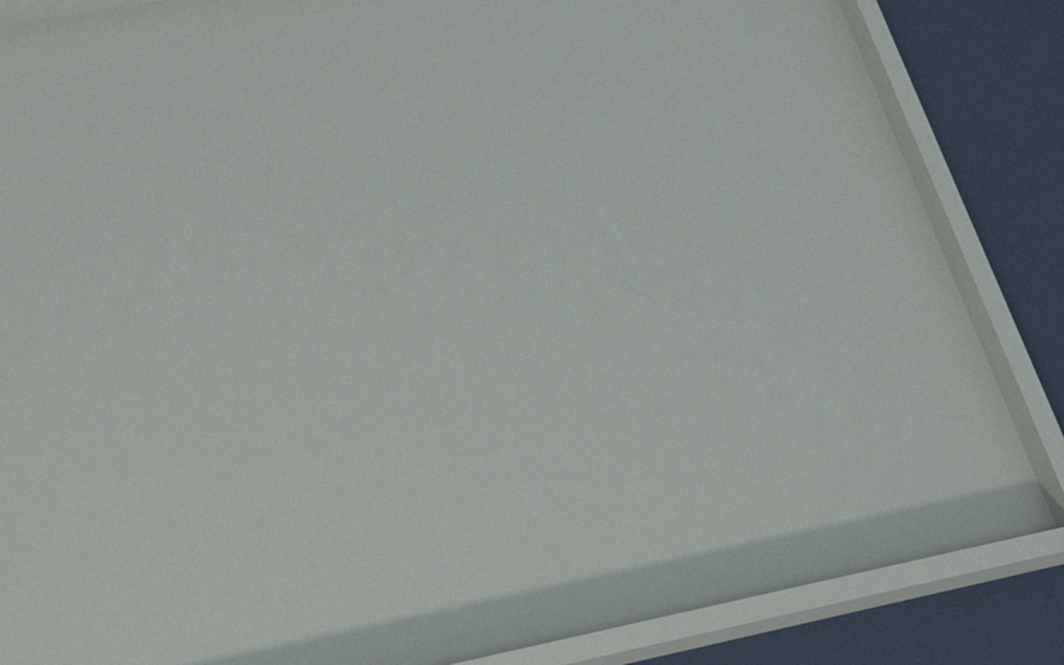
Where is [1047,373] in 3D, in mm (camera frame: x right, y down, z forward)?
(115, 9, 319)

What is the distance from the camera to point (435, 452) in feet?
0.987

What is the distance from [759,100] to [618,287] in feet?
0.207

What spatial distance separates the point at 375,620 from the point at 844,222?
140 millimetres

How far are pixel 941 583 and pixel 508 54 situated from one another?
0.159m

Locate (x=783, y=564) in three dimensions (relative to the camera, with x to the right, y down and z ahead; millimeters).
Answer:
(52, 48, 294)

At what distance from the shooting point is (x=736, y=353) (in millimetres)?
315

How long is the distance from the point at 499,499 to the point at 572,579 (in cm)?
2.2

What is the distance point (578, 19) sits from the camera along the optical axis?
0.354 metres

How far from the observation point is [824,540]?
0.296m

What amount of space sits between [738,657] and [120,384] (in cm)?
14.1

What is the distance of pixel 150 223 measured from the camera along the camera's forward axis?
32.3cm

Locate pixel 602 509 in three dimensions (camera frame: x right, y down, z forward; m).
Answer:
(0.015, 0.037, 0.297)

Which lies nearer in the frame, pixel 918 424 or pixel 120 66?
pixel 918 424

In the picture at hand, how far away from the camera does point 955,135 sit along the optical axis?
347mm

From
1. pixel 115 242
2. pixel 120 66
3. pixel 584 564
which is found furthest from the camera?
pixel 120 66

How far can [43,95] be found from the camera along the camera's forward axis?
0.337 meters

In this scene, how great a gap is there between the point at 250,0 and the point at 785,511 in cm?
17.9

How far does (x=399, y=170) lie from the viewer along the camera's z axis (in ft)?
1.089

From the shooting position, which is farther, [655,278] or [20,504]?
[655,278]

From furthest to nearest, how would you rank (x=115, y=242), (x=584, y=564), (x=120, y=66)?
(x=120, y=66)
(x=115, y=242)
(x=584, y=564)

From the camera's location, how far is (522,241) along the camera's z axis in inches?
12.79

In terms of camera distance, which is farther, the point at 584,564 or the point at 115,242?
the point at 115,242
